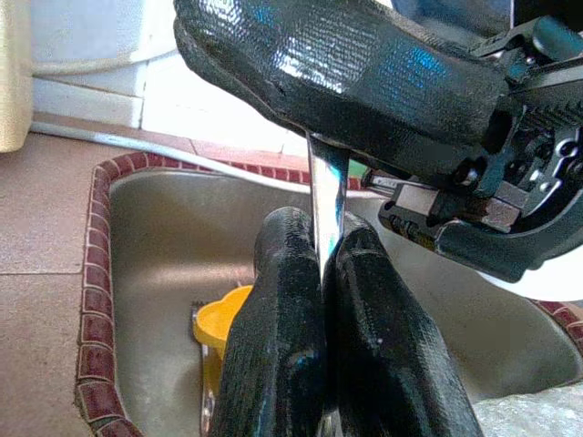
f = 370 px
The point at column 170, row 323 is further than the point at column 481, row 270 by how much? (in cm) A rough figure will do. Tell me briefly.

The point at column 170, row 323 is farther by 28 cm.

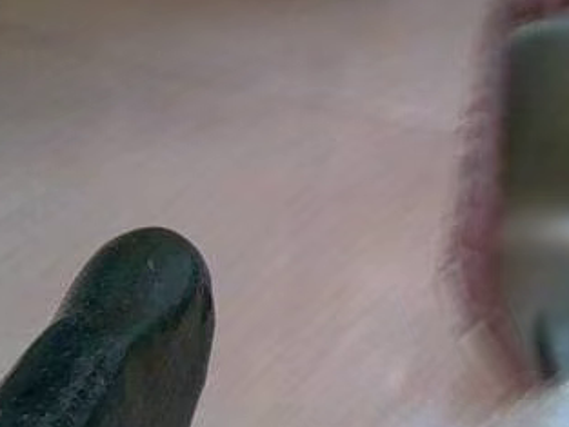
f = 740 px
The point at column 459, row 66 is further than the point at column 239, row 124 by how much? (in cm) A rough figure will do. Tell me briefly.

The point at column 459, row 66 is farther by 5 cm.

